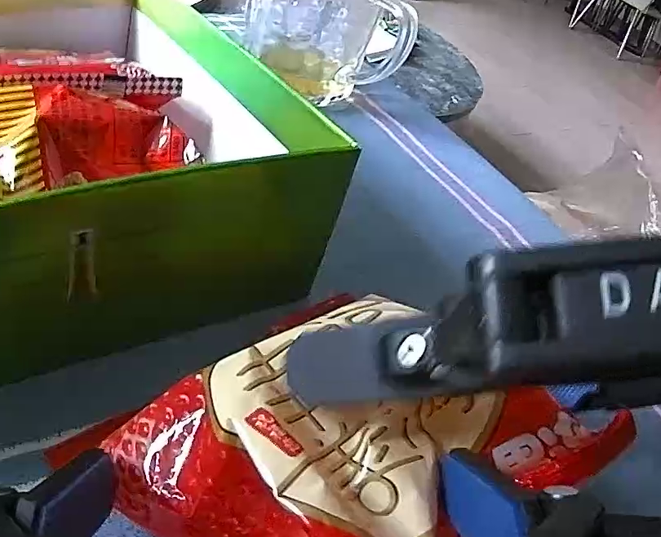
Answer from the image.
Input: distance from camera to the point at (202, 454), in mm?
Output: It's 129mm away.
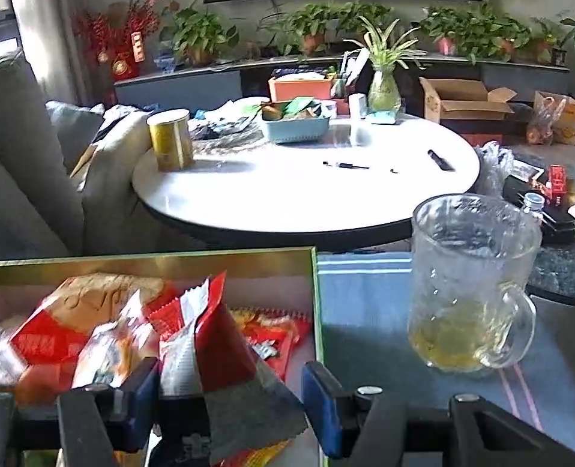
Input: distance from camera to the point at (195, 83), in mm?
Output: It's 2197mm away.
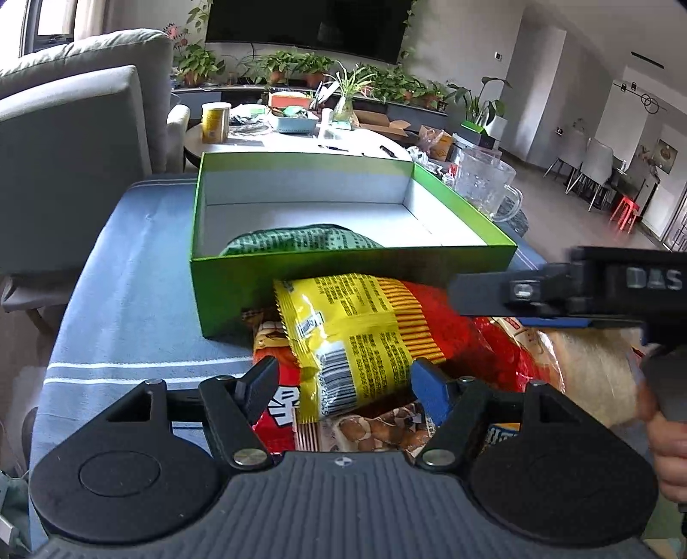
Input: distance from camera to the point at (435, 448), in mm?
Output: It's 64mm away.
